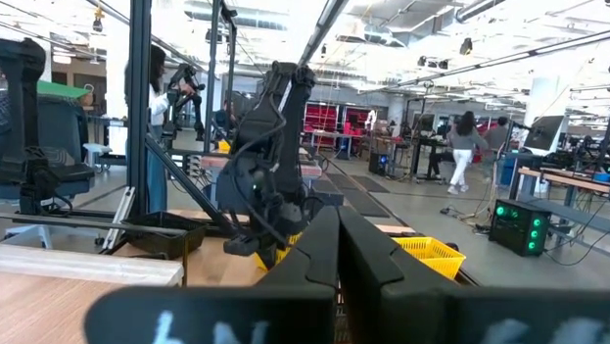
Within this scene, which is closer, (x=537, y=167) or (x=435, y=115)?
(x=537, y=167)

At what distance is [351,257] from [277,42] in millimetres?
5067

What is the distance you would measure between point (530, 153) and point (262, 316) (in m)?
4.916

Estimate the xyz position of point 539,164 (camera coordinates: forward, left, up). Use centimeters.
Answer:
(381.0, -285.3, 9.6)

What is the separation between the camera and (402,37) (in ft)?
16.185

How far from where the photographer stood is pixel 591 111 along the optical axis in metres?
4.529

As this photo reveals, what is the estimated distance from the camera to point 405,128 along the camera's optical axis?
17.591ft

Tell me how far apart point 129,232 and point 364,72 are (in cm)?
492.1

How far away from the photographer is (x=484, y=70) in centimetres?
507.5

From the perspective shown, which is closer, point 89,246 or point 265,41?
point 89,246

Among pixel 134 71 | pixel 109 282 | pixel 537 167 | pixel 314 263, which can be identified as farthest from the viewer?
pixel 537 167

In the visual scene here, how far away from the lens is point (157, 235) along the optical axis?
0.647 metres

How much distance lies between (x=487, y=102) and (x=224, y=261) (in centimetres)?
584.9

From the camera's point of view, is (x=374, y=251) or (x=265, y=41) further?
(x=265, y=41)

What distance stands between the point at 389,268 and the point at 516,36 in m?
5.743

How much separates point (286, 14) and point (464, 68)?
9.606ft

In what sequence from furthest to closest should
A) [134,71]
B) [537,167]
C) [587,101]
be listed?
[587,101]
[537,167]
[134,71]

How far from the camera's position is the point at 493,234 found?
12.099ft

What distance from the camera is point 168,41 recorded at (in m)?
4.452

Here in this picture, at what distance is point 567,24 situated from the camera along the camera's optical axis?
4160 mm

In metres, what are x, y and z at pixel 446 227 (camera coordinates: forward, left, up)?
(3.805, -1.722, -0.677)

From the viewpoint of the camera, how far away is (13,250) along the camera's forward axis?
1.024 feet

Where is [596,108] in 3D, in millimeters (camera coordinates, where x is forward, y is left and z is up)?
(4494, -4193, 914)
